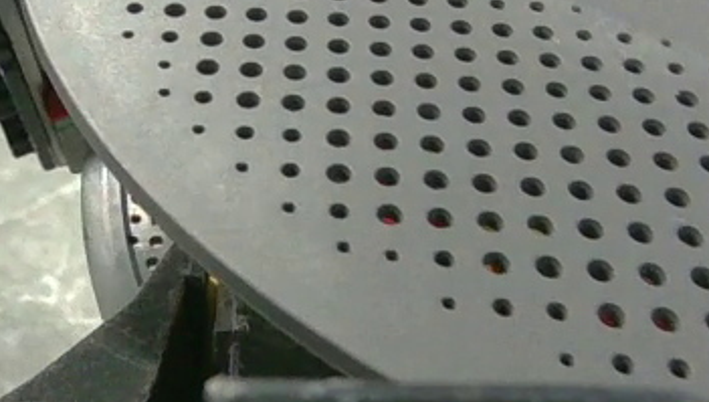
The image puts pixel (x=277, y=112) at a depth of 10 cm.
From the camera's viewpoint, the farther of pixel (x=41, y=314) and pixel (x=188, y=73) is pixel (x=41, y=314).
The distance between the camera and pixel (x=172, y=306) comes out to 11 cm.
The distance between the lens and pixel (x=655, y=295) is 9 cm.
